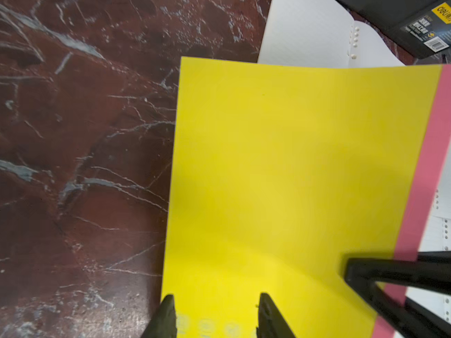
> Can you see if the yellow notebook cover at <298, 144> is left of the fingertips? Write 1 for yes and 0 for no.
0
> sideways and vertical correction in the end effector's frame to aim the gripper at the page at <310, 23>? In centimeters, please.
12.9 to the right, then 11.4 up
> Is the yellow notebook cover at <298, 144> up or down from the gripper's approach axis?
up
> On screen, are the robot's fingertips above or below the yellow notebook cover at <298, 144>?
below
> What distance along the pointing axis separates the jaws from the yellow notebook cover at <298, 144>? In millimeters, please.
72
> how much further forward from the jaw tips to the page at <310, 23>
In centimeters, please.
30.4
